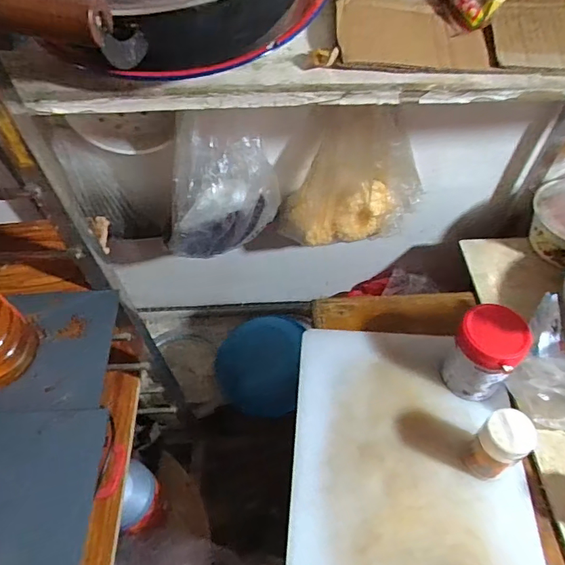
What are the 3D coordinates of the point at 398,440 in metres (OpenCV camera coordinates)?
(0.185, 0.254, 0.751)

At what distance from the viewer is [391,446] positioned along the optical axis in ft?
2.423

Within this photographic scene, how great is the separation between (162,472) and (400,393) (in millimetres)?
644

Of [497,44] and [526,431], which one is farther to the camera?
[526,431]

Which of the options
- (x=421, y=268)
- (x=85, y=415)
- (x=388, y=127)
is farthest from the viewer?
(x=421, y=268)

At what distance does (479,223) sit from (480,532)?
661 mm

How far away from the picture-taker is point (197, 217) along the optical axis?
79.0cm

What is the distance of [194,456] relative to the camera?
1165 millimetres

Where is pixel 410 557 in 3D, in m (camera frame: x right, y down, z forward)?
(0.176, 0.377, 0.640)

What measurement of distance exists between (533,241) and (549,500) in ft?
1.668

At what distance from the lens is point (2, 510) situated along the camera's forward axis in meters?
0.531

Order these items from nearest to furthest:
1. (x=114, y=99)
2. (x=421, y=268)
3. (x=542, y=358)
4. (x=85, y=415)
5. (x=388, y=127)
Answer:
(x=114, y=99) → (x=85, y=415) → (x=542, y=358) → (x=388, y=127) → (x=421, y=268)

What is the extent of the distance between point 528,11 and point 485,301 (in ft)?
1.709

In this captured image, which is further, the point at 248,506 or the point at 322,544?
the point at 248,506

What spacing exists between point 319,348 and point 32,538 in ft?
1.612

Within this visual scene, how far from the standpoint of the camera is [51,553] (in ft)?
1.642

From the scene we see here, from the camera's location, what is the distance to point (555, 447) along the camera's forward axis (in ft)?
2.370

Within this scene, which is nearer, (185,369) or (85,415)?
(85,415)

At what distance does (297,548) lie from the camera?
660 millimetres

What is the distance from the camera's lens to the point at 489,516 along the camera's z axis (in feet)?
2.178

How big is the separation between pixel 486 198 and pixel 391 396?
1.642ft

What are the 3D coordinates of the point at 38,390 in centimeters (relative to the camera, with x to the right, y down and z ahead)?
(-32.5, 14.4, 62.2)

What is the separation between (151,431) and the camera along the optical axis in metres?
1.094
